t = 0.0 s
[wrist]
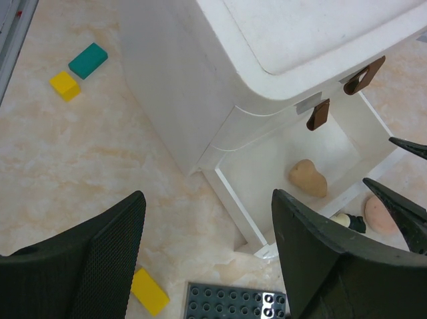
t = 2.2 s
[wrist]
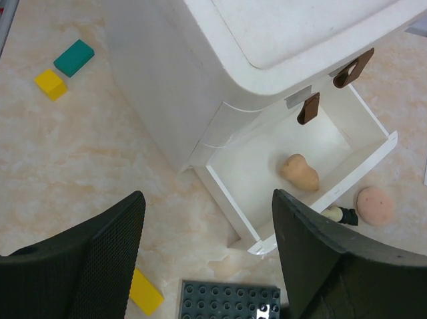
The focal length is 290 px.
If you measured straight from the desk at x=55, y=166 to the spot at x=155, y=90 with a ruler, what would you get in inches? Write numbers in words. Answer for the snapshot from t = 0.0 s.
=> seven inches
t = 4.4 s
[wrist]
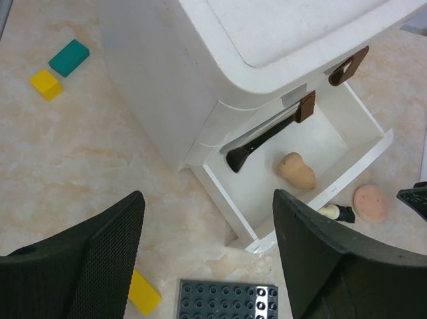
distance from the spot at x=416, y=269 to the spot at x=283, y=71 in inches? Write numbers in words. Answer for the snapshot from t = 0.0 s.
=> five inches
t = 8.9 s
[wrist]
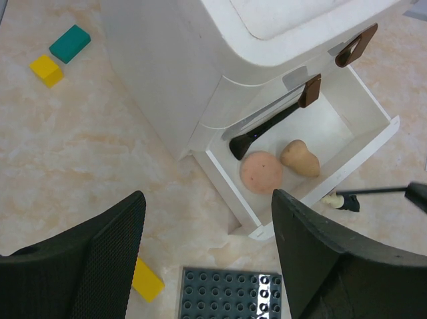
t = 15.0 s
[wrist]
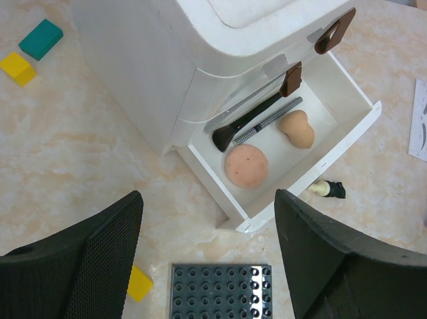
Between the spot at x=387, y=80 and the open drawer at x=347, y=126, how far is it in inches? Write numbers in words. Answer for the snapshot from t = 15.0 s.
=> eight inches
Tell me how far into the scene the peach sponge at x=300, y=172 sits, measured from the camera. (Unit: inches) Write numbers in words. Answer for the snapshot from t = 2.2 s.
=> fifteen inches
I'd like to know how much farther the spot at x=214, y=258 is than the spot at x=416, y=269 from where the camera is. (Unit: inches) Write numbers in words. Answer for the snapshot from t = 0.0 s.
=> thirteen inches
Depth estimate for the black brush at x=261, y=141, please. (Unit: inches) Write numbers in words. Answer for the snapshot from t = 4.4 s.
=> sixteen inches
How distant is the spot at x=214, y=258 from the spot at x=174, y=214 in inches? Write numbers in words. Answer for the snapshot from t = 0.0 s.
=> three inches
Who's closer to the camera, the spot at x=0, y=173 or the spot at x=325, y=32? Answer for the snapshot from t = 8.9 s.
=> the spot at x=325, y=32
